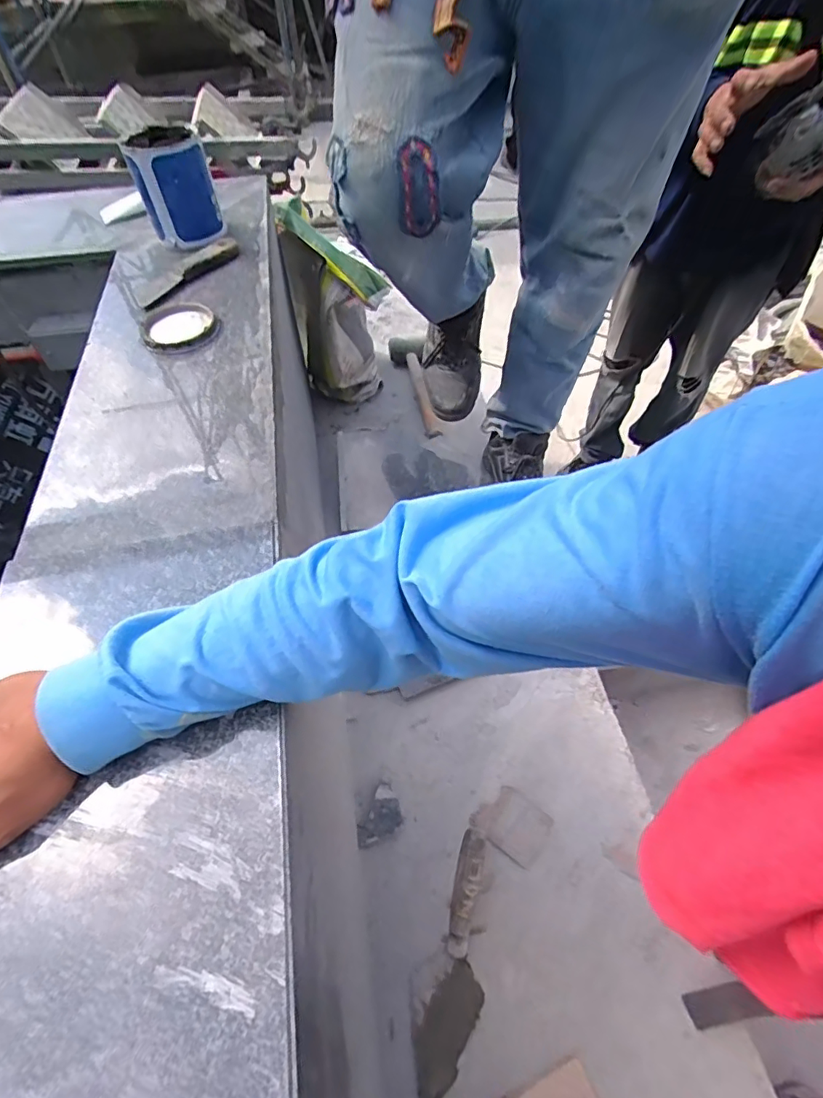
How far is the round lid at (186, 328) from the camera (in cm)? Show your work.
Edge pixels: (142, 334), (220, 319)
Real span ~ 9.4 cm
Span in pixels = sqrt((220 - 142)**2 + (334 - 319)**2) = 79 px
Focal length ~ 530 px
Distance from the camera = focal length * real span / span in pixels = 530 * 9.4 / 79 = 63.1 cm
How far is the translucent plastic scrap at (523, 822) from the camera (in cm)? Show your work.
Edge pixels: (490, 805), (543, 847)
Real span ~ 9.1 cm
Span in pixels = sqrt((543 - 490)**2 + (847 - 805)**2) = 68 px
Distance from the camera = focal length * real span / span in pixels = 530 * 9.1 / 68 = 70.9 cm
